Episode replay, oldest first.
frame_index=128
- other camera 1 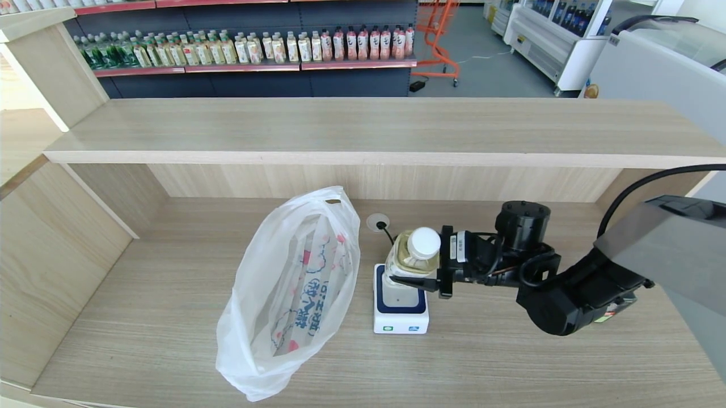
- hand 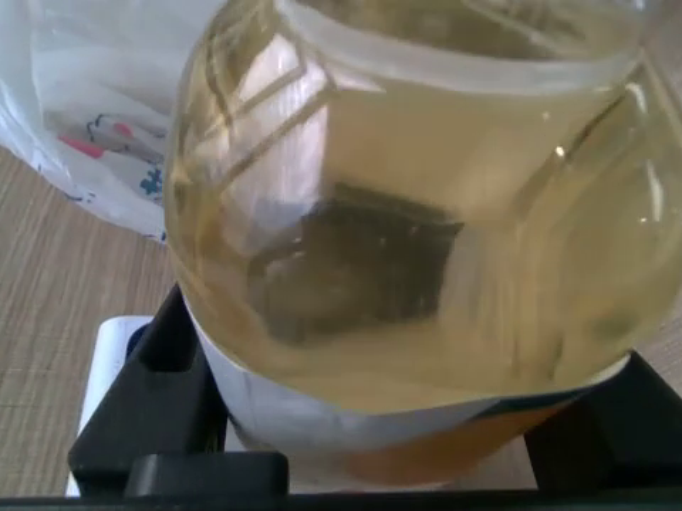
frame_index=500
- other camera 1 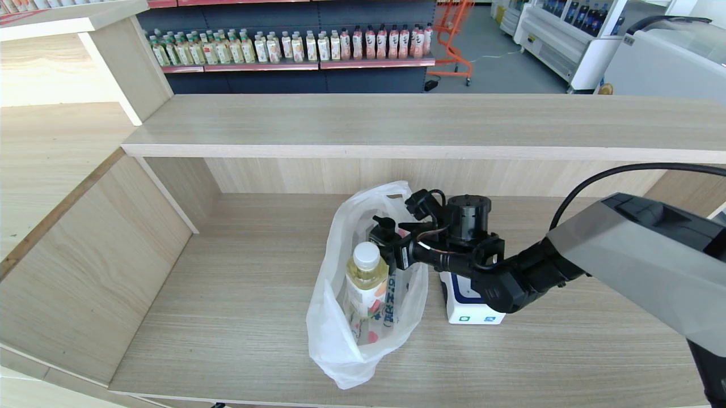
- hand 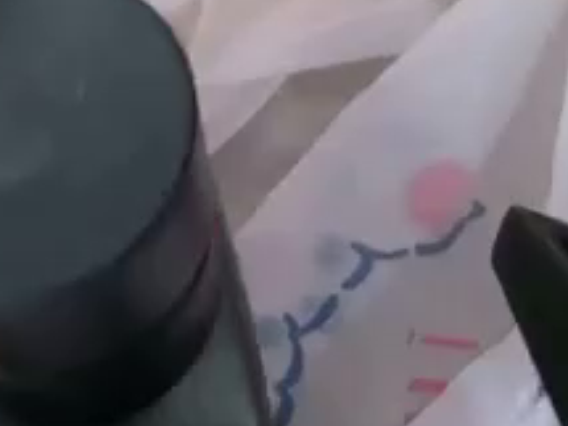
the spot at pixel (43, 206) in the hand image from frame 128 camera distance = 25 centimeters
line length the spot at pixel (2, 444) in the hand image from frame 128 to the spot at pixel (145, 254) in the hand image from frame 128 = 11 centimeters
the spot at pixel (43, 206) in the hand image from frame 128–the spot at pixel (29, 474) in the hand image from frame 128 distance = 14 centimeters
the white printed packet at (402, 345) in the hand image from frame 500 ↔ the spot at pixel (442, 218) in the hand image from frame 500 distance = 3 centimeters
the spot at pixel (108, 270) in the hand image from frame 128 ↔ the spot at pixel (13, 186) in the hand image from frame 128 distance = 8 centimeters
